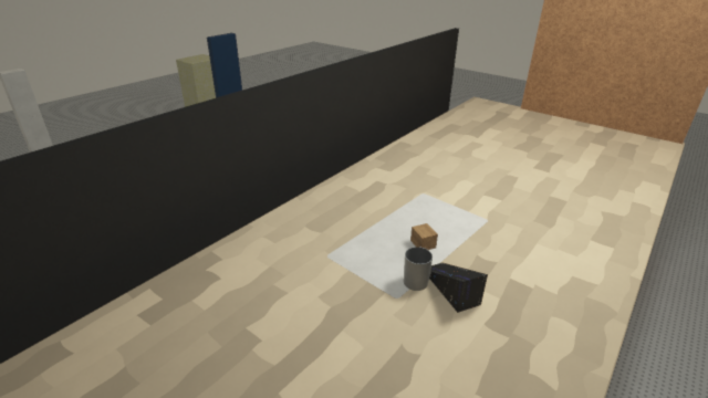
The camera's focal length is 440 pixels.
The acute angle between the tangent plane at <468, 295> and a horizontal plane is 90°.
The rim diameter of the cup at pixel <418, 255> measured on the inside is 5.4 cm.
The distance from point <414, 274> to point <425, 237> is 13.9 cm.
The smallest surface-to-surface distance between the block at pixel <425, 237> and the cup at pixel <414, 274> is 7.8 cm.
